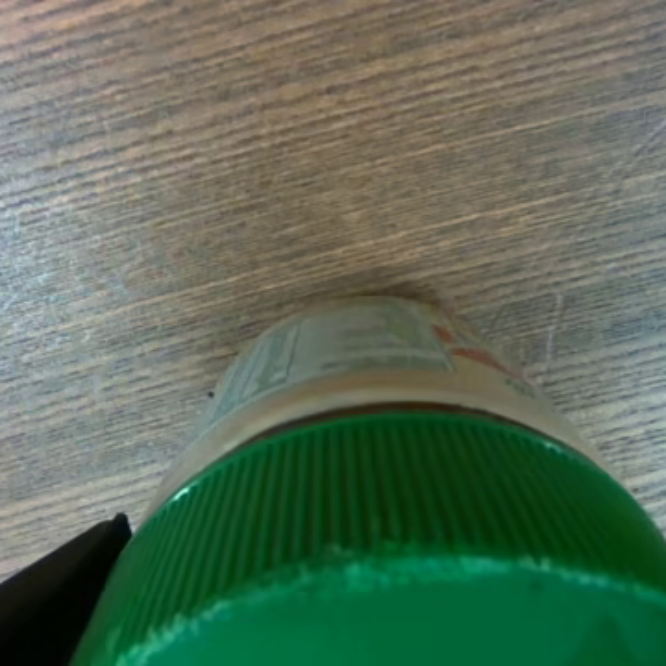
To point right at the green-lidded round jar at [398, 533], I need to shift 0 cm right and 3 cm up.
